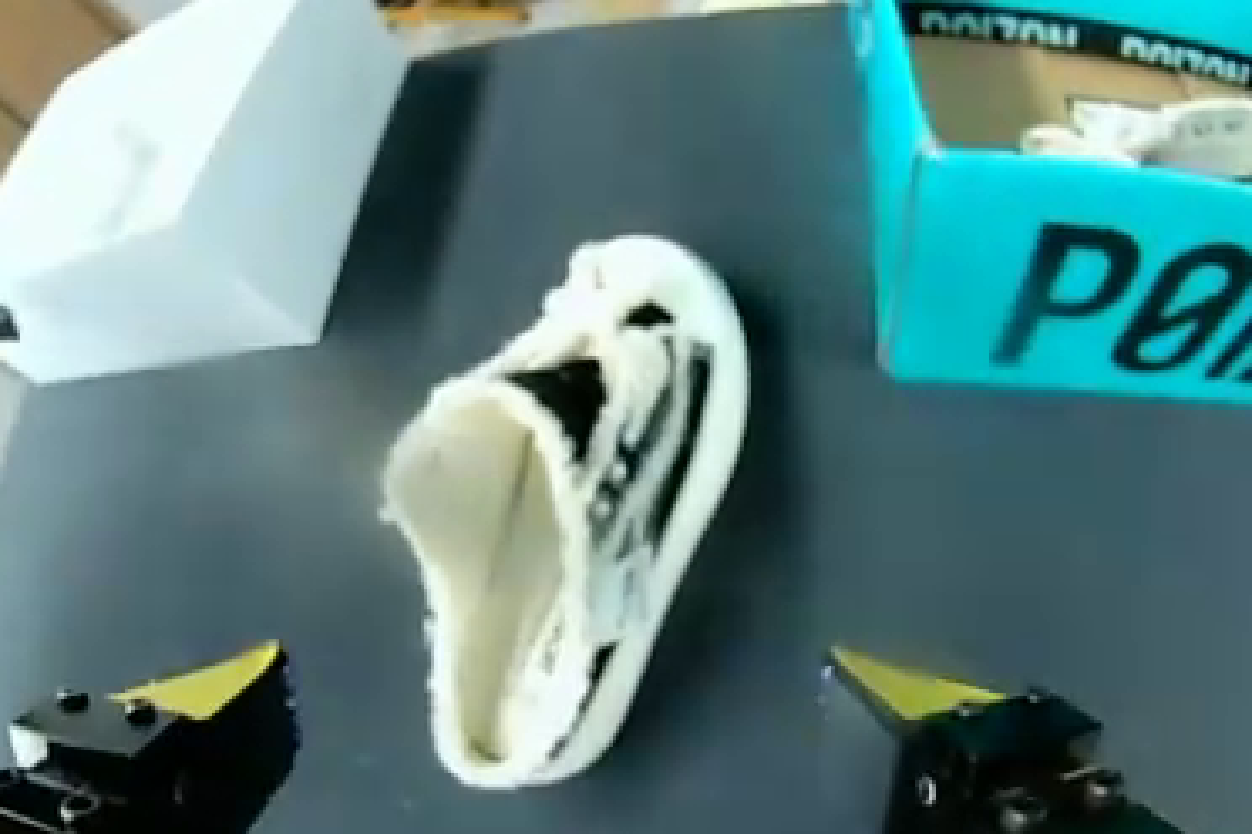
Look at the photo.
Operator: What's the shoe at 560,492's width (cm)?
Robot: About 13.5 centimeters, judging by the image.
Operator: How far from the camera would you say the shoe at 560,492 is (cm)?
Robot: I'd say 23.3 centimeters.
